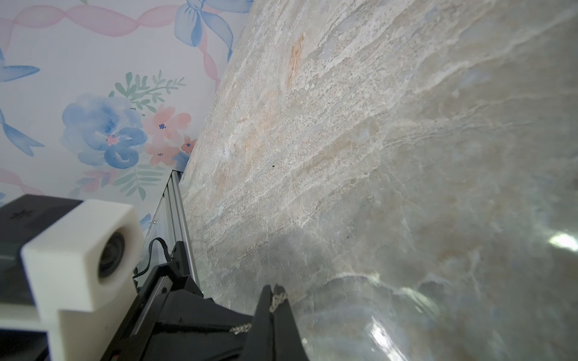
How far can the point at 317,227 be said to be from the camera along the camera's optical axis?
0.17 metres

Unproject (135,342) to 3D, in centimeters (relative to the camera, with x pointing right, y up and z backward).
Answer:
(-7.1, -7.7, -10.2)

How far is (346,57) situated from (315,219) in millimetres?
136

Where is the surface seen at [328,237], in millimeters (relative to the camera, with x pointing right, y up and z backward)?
(40, -41, -157)

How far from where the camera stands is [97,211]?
0.288 ft

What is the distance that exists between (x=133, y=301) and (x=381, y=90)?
213 millimetres

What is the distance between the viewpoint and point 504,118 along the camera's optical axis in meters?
0.10

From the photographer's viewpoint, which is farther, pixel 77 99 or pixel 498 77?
pixel 77 99

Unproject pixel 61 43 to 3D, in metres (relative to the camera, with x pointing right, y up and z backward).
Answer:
(-0.345, 0.206, -0.324)

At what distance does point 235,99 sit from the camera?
1.097 ft

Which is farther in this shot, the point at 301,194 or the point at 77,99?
the point at 77,99

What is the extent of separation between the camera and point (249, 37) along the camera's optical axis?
1.121 ft

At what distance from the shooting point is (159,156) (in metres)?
0.50

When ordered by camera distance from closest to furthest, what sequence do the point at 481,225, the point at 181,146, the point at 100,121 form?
1. the point at 481,225
2. the point at 100,121
3. the point at 181,146

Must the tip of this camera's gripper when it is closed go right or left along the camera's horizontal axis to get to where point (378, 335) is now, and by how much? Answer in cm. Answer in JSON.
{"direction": "right", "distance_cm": 6.0}

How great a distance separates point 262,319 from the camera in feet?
0.24

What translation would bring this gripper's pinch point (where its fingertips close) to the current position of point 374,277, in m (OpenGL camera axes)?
(0.061, -0.006, -0.032)

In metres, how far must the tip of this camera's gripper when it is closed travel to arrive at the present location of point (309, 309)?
0.08

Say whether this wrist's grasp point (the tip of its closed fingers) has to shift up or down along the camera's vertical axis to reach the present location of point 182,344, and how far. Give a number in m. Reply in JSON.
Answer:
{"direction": "down", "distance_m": 0.027}

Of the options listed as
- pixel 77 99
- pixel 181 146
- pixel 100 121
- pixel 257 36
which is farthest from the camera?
pixel 181 146

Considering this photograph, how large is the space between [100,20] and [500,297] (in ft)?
1.78

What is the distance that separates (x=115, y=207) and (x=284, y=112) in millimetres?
181

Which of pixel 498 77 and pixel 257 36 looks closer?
pixel 498 77

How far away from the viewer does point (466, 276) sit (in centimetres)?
9.7

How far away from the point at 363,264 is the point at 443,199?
0.193ft

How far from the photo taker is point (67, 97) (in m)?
0.36

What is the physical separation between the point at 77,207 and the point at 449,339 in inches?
7.00
